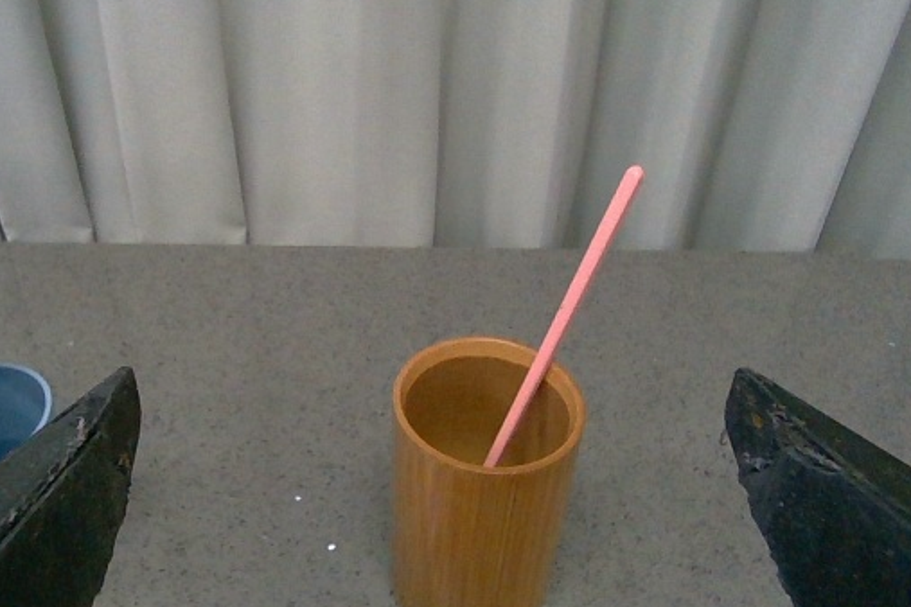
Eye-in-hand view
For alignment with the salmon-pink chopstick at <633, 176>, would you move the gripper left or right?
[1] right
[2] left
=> [1]
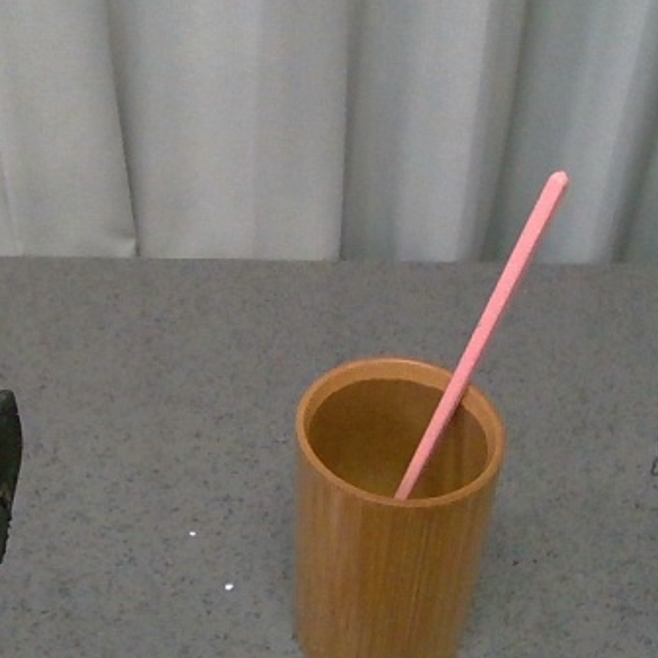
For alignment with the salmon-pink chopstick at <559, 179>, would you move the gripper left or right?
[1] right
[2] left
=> [1]
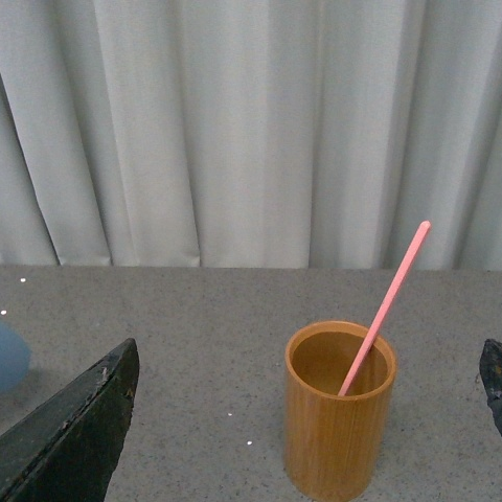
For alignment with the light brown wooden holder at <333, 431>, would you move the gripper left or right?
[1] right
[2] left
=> [1]
